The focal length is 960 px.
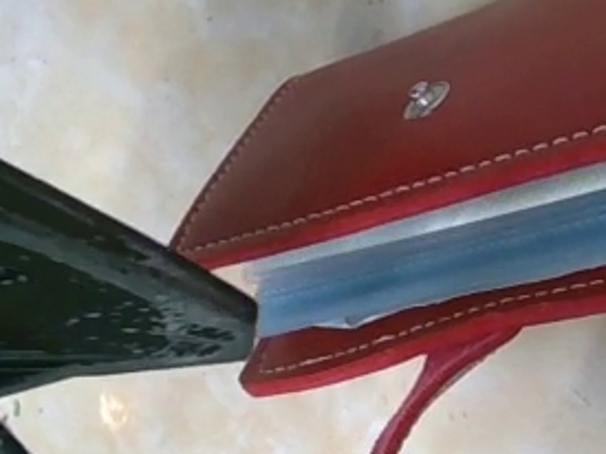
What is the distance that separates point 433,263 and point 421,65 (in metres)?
0.042

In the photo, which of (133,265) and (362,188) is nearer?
(133,265)

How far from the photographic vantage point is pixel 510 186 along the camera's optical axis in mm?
129

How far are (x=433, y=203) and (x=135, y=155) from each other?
0.152 meters

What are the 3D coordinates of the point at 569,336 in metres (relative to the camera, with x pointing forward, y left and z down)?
(0.191, -0.055, 0.022)

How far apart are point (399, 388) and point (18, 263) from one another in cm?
11.5

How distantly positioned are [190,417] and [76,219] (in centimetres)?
15.0

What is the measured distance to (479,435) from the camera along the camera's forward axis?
206 millimetres

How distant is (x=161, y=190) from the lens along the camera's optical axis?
268 millimetres

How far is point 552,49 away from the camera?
0.473 feet

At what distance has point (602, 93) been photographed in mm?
127

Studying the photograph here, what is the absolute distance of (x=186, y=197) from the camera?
26.2 cm

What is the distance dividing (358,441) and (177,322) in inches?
4.05

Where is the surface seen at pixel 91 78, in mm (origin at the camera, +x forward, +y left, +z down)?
(285, 59, -41)

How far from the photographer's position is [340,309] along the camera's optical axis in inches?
6.28

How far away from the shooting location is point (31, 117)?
303 mm

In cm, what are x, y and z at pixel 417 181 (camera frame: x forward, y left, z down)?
(14.1, -1.7, -0.6)

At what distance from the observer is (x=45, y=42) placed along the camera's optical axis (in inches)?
11.70

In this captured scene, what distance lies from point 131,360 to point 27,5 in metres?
0.187
